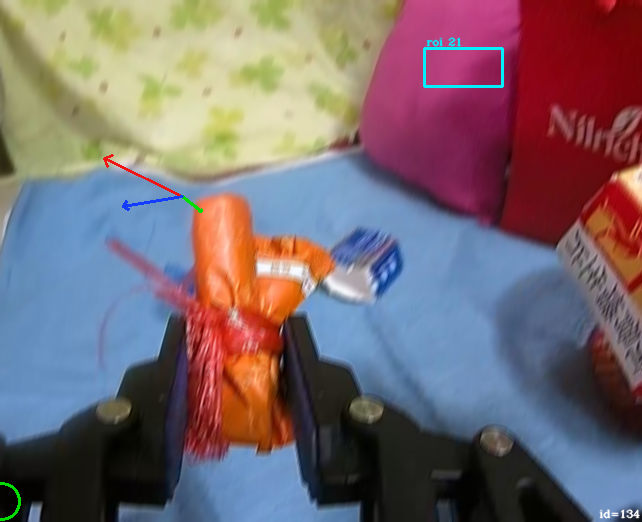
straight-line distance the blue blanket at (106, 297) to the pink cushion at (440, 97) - 53.8 centimetres.
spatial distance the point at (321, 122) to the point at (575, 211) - 63.8 centimetres.
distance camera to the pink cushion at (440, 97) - 58.0 centimetres.
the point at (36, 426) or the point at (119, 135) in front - The point at (36, 426).
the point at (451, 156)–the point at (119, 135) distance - 70.4 centimetres.
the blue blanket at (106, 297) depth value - 52.1 centimetres.
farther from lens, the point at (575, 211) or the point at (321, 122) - The point at (321, 122).
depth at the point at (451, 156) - 59.3 centimetres.
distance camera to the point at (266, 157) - 90.5 centimetres.
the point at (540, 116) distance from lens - 44.4 centimetres.
